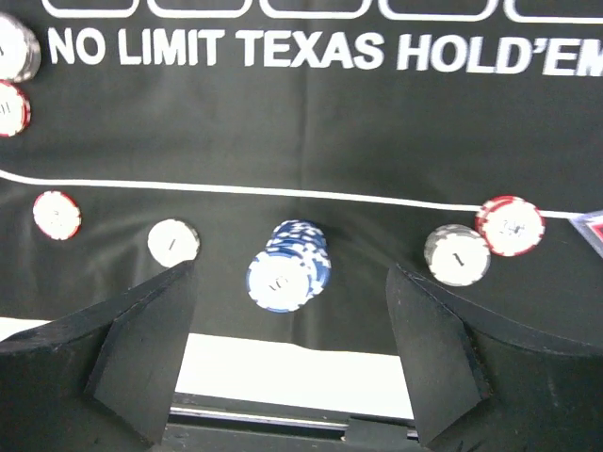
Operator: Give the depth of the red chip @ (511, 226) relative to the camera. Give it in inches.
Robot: Around 10.1in.
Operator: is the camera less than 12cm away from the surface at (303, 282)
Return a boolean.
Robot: False
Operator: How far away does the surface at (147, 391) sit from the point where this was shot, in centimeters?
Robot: 10.0cm, roughly.
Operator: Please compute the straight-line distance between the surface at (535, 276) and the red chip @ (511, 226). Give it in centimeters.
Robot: Looks like 5.0cm.
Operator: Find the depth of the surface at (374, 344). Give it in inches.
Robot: Close to 11.9in.
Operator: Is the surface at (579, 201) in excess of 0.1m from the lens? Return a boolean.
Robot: True
